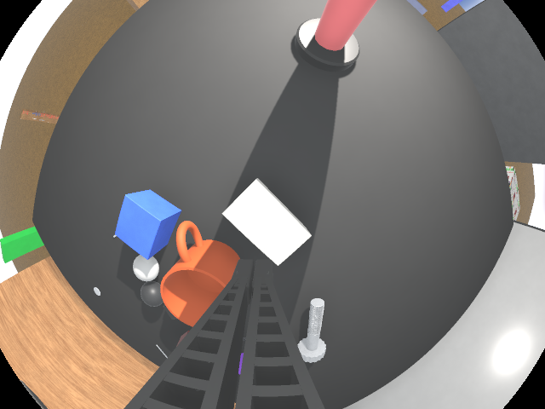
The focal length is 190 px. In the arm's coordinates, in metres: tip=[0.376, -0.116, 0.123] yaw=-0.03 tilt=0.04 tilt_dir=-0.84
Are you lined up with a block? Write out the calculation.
Block: pixel (266, 222)
Spot straight below the gripper: (259, 229)
Error right in the picture: about 0.009 m
Error up in the picture: about 0.007 m
Picture right, in the arm's axes = (cos(yaw), sin(yaw)) = (cos(-0.03), sin(-0.03)) = (1.000, -0.030)
Picture up, in the arm's axes = (-sin(yaw), cos(yaw)) = (0.030, 1.000)
Move = error right * picture right + error up * picture up = 0.009 * (1.000, -0.030) + 0.007 * (0.030, 1.000) = (0.009, 0.007) m
New position = tip + move = (0.376, -0.116) + (0.009, 0.007) = (0.385, -0.109) m
Distance to move = sqrt(0.009^2 + 0.007^2) = 0.011 m
Lined up (within 0.02 m)? 0.011 < 0.02, so yes
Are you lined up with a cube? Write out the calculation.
Cube: pixel (146, 222)
Spot straight below the gripper: (259, 229)
Error right in the picture: about -0.120 m
Error up in the picture: about 0.011 m
Picture right, in the arm's axes = (cos(yaw), sin(yaw)) = (cos(-0.03), sin(-0.03)) = (1.000, -0.030)
Picture up, in the arm's axes = (-sin(yaw), cos(yaw)) = (0.030, 1.000)
Move = error right * picture right + error up * picture up = -0.120 * (1.000, -0.030) + 0.011 * (0.030, 1.000) = (-0.120, 0.015) m
New position = tip + move = (0.376, -0.116) + (-0.120, 0.015) = (0.256, -0.101) m
Distance to move = sqrt((-0.120)^2 + 0.015^2) = 0.121 m
Lined up (within 0.02 m)? 0.121 >= 0.02, so no
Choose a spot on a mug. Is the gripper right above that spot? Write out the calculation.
Mug: pixel (195, 285)
Spot straight below the gripper: (259, 229)
Error right in the picture: about -0.094 m
Error up in the picture: about -0.094 m
Picture right, in the arm's axes = (cos(yaw), sin(yaw)) = (cos(-0.03), sin(-0.03)) = (1.000, -0.030)
Picture up, in the arm's axes = (-sin(yaw), cos(yaw)) = (0.030, 1.000)
Move = error right * picture right + error up * picture up = -0.094 * (1.000, -0.030) + (-0.094) * (0.030, 1.000) = (-0.097, -0.091) m
New position = tip + move = (0.376, -0.116) + (-0.097, -0.091) = (0.279, -0.207) m
Distance to move = sqrt((-0.097)^2 + (-0.091)^2) = 0.133 m
Lined up (within 0.02 m)? 0.133 >= 0.02, so no
